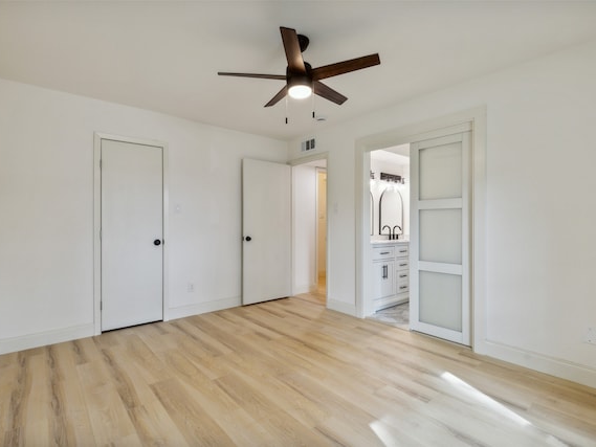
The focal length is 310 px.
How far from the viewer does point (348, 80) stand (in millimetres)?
2841

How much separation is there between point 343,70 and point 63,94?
2.91 m

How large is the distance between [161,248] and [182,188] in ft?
2.60

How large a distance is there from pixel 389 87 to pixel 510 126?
112 centimetres

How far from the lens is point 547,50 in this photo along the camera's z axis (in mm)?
2349

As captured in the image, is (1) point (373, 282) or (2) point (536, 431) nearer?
(2) point (536, 431)

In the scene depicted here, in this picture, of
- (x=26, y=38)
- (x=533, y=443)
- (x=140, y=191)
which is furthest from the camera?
(x=140, y=191)

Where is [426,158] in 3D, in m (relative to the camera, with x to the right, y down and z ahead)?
(1.39, -0.70, 3.30)

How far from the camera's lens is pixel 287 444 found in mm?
1685

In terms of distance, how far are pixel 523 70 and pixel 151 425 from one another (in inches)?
147

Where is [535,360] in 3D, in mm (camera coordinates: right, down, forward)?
(1920, 1108, 2466)

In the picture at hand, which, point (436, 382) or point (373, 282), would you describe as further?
point (373, 282)

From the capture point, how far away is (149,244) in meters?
3.72

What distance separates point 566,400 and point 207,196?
13.2ft

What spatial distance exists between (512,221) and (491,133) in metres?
0.80

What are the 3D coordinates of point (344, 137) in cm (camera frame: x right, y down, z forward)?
(61, -113, 408)

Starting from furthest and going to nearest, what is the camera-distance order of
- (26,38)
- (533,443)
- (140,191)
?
(140,191) > (26,38) > (533,443)

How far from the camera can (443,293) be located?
3.15 metres

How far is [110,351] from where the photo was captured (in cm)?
294

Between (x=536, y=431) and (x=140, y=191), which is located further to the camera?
(x=140, y=191)

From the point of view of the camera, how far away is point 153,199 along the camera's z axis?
374 centimetres

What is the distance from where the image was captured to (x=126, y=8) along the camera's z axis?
1.93 m

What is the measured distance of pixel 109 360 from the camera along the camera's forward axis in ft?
8.98
